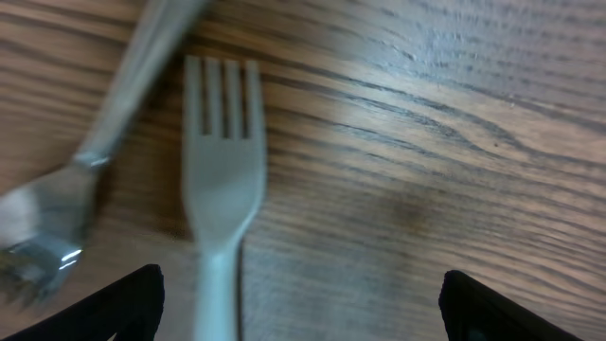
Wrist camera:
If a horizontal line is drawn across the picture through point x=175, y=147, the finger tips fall below it.
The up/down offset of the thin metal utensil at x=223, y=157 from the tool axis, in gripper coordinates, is 0.03 m up.
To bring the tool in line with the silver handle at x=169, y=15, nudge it left.
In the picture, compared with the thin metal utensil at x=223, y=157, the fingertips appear lower.
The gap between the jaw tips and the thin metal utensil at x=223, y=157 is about 0.05 m.
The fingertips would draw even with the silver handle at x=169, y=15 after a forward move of 0.03 m.
